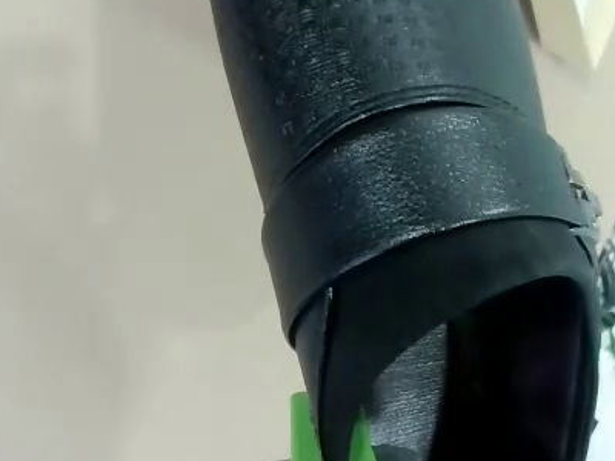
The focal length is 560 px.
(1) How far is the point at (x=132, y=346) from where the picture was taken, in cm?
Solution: 34.5 centimeters
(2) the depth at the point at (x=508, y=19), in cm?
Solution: 11.2 centimeters
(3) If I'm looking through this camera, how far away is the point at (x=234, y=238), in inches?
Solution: 13.8 inches
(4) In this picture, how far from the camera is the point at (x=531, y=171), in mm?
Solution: 98 millimeters
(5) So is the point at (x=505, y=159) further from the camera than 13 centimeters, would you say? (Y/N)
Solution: N
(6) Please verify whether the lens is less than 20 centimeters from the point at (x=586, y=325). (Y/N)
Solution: Y
